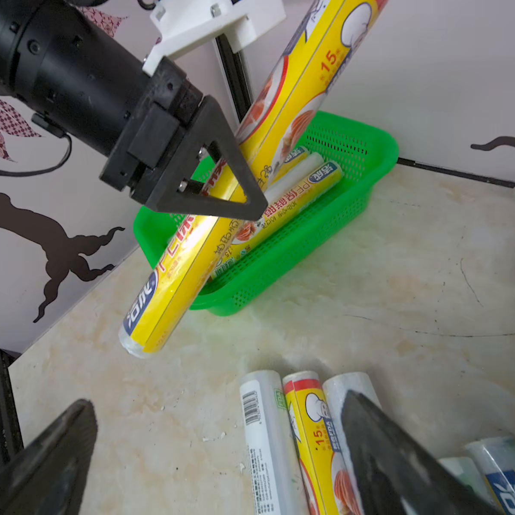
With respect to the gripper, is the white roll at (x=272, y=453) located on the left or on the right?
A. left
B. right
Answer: B.
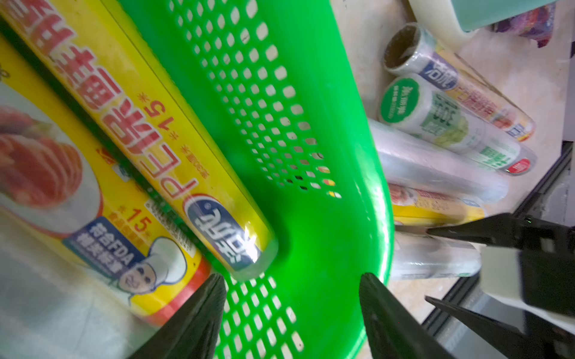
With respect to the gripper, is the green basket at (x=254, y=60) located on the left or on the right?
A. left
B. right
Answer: A.
